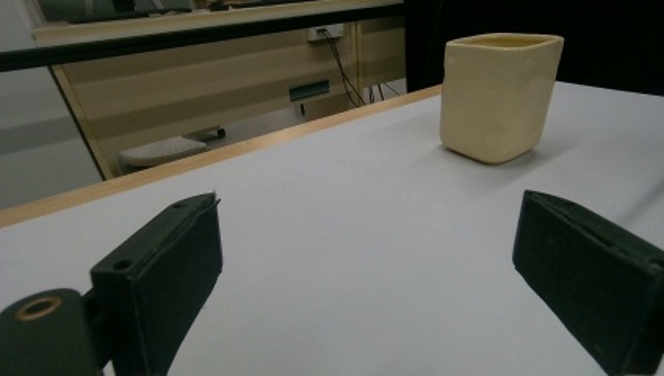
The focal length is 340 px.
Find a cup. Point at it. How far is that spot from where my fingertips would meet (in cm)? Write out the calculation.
Where the fingertips would meet: at (361, 210), depth ≈ 11.4 cm
Cup: at (501, 66), depth ≈ 28.3 cm
Ahead = object depth − fingertip depth = 28.3 − 11.4 = 16.9 cm
Right of the fingertips ≈ 13.2 cm
Down from the fingertips ≈ -10.9 cm
Total distance = √(ahead² + right² + down²) = √(16.9² + 13.2² + (-10.9)²) = 24.1 cm
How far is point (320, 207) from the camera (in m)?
0.294
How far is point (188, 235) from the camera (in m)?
0.077
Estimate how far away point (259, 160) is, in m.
0.385
